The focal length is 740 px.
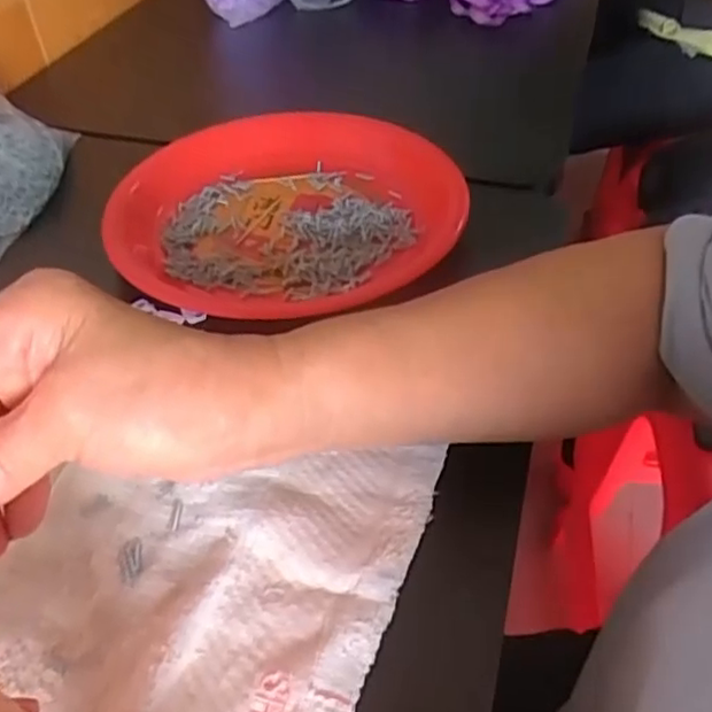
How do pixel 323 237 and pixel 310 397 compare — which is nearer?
pixel 310 397

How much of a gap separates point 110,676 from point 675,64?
115.0 centimetres

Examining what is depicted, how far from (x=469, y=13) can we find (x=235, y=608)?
0.666 m

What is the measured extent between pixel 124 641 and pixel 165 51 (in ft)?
2.324

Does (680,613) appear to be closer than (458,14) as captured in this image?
Yes

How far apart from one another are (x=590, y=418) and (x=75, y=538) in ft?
0.762

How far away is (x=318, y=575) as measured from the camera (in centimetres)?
30.3

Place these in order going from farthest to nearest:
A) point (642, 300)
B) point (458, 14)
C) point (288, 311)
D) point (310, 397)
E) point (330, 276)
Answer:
point (458, 14) > point (330, 276) > point (288, 311) > point (642, 300) > point (310, 397)

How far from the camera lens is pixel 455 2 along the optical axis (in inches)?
30.52

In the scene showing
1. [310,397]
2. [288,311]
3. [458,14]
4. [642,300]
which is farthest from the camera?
[458,14]

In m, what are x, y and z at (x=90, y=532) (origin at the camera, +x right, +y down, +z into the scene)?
(-0.115, 0.076, 0.321)

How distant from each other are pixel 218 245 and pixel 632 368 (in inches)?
10.70

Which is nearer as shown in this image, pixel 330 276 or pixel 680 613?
pixel 680 613

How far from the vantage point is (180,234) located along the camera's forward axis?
0.487m

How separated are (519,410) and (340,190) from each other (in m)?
0.266

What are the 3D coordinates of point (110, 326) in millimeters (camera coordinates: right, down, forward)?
(-77, -9, 231)

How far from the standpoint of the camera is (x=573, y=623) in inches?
44.08

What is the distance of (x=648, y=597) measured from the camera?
1.047ft

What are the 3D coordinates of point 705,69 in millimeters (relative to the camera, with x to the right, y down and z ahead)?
(516, -424, 1078)

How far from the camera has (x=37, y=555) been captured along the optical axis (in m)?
0.312

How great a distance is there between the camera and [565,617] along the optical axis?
1.120 m

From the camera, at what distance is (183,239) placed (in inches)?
19.05

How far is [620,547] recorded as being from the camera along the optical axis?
1.112 metres
